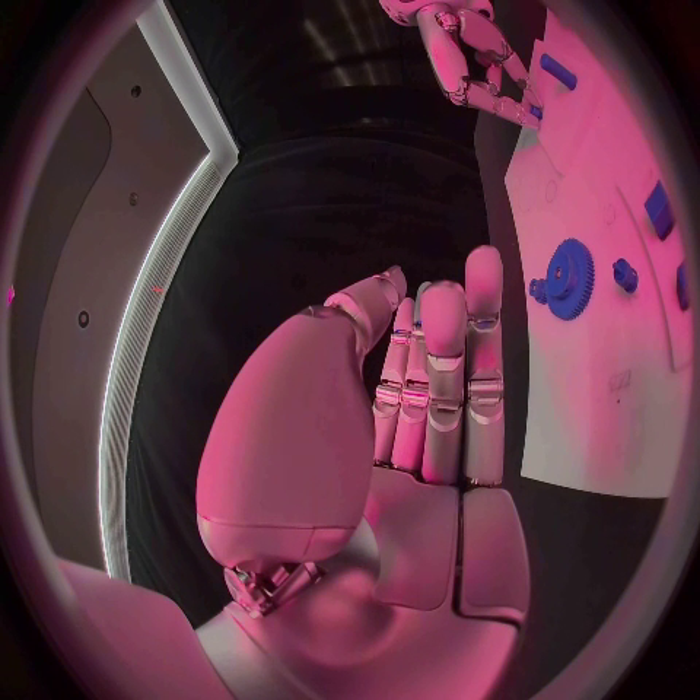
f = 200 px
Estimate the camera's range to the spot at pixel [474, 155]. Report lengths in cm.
72.2 cm
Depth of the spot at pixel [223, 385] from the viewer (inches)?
28.4 in
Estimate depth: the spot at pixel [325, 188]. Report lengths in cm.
82.5 cm
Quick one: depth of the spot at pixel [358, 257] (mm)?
708 mm
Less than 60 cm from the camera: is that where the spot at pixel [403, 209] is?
nope
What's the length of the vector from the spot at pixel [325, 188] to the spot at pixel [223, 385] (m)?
0.851 m
